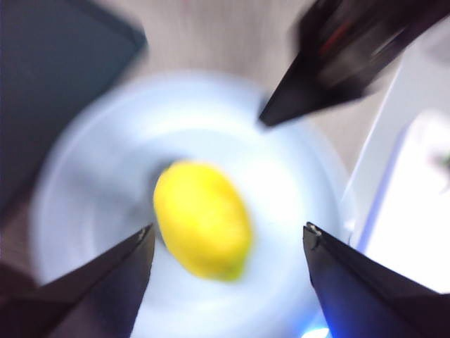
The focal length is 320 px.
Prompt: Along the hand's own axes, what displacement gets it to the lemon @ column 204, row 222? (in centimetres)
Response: 1.6 cm to the left; 2.9 cm down; 6.0 cm forward

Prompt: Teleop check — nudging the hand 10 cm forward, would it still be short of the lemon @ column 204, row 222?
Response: No

